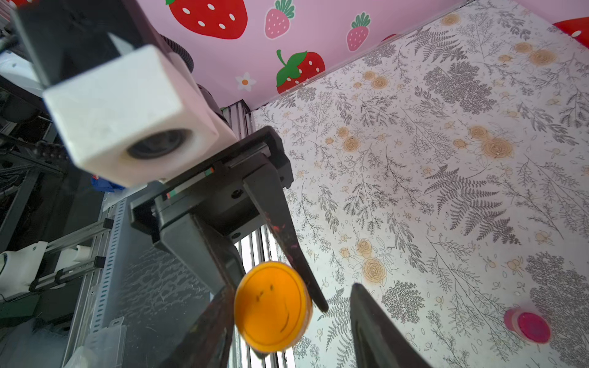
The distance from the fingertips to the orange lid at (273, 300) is 14 millimeters.
